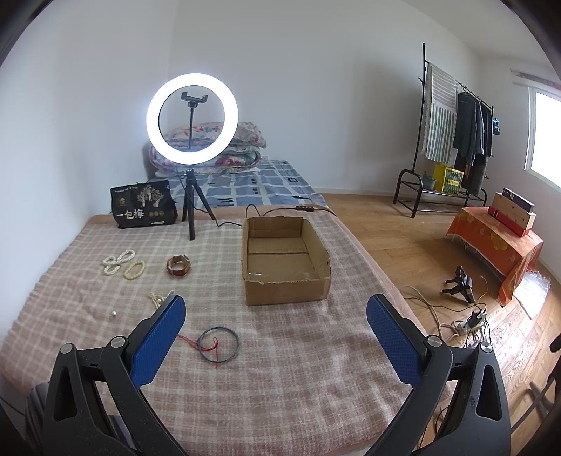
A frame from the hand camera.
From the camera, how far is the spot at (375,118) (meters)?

approx. 1.667 m

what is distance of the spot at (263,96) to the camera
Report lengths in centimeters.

approx. 148.9 cm

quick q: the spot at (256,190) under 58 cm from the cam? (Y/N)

N

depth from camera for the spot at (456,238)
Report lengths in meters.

approx. 1.248 m

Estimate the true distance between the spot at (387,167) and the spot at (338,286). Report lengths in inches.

approx. 77.1 in

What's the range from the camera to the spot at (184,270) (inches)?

approx. 18.0 in

